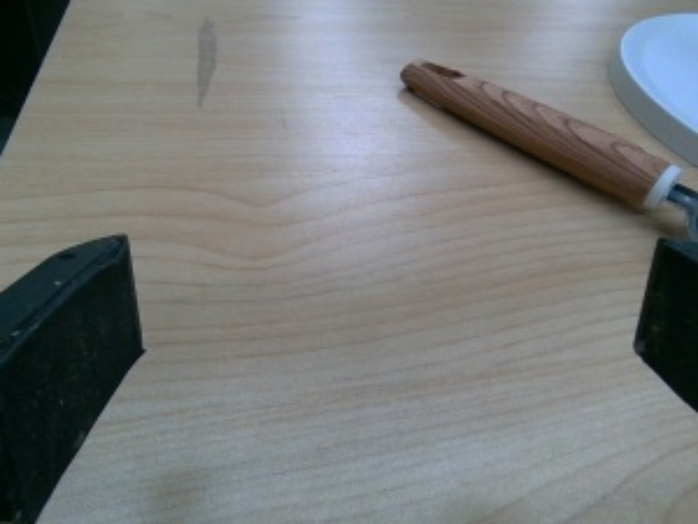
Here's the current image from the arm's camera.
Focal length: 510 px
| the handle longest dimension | 4.7 in. |
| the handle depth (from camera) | 7.3 in. |
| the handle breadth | 0.7 in. |
